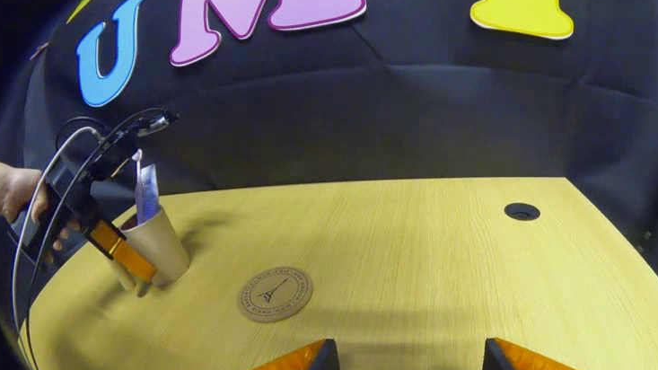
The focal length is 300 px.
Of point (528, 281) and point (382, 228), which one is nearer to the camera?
point (528, 281)

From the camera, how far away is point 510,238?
0.305m

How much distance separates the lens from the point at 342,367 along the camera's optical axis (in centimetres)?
19.6

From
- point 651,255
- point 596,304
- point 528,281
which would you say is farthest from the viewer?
point 651,255

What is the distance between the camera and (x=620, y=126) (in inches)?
11.74

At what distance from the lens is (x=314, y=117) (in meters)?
0.493

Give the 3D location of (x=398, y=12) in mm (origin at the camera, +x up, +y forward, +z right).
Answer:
(291, 345, 77)

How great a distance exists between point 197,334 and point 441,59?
0.518 meters

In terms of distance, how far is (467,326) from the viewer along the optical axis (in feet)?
0.666

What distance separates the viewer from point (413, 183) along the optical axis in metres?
0.522

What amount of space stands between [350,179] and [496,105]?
1.028 ft

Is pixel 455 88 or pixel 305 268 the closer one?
pixel 305 268

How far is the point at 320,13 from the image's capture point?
0.371 m

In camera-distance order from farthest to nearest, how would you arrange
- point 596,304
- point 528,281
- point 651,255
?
1. point 651,255
2. point 528,281
3. point 596,304

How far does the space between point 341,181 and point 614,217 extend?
56.7 cm

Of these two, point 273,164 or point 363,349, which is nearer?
point 363,349

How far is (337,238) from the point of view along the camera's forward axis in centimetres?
39.7

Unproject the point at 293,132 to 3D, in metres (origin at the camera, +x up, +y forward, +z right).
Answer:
(0.109, 0.524, -0.067)

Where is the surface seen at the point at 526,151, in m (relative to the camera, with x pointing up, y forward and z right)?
(0.079, 0.418, 0.338)

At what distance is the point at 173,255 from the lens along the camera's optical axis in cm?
37.4

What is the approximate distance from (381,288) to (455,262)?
93mm

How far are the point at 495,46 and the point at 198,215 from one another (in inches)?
25.50

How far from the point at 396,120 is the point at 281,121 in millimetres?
204
